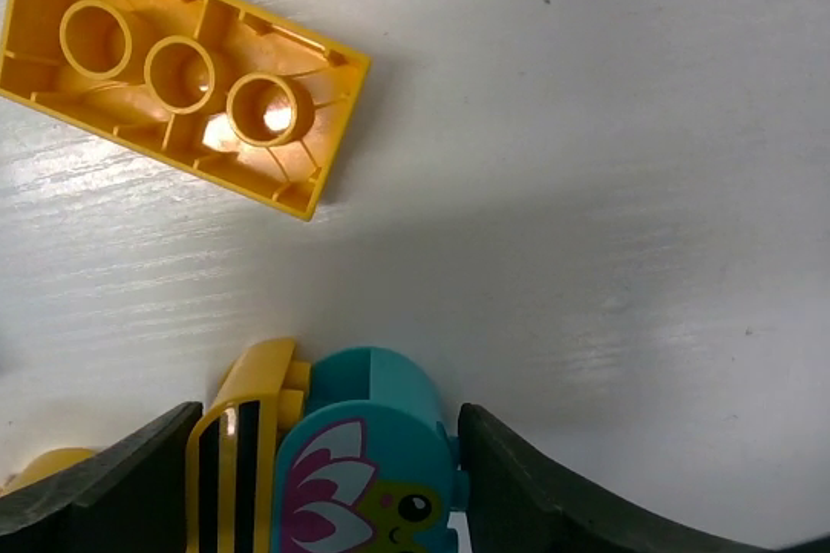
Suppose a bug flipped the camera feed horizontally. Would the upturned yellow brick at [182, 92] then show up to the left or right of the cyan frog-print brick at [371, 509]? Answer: Right.
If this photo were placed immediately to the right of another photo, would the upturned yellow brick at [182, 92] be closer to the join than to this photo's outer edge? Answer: Yes.
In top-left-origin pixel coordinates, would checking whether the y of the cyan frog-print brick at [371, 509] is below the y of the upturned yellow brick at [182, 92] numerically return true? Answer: No.
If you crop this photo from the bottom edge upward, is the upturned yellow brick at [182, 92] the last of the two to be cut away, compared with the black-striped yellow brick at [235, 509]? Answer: Yes.
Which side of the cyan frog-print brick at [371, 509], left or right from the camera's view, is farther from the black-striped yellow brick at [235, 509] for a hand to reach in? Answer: Right.
